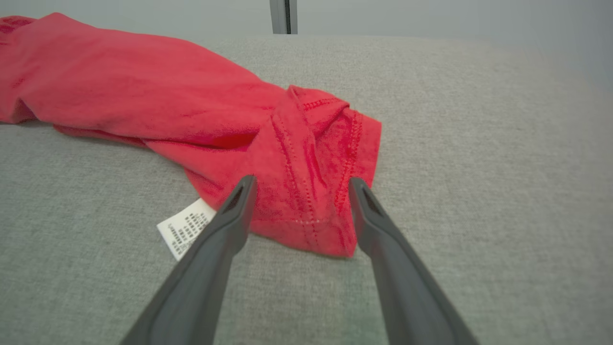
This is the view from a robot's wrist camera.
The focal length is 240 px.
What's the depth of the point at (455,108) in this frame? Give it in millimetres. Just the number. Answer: 191
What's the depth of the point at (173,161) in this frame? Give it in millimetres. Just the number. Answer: 141
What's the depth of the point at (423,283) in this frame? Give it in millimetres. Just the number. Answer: 61
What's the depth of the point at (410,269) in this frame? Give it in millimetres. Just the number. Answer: 65
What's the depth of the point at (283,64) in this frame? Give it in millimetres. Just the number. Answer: 245
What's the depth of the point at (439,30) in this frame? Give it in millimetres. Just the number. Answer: 562
